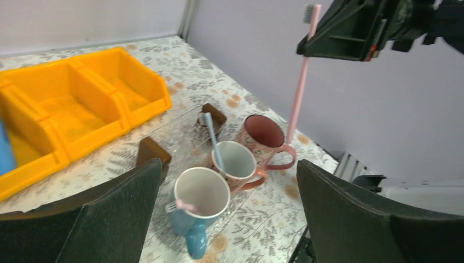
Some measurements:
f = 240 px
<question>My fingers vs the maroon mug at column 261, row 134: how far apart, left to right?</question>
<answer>2.5 in right</answer>
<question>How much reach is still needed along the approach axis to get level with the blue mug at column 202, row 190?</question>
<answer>3.6 in</answer>
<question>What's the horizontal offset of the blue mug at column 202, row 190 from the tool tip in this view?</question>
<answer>1.9 in left</answer>
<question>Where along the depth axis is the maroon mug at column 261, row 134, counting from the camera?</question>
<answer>19.7 in</answer>
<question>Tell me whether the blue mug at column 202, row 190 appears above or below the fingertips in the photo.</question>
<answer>below</answer>
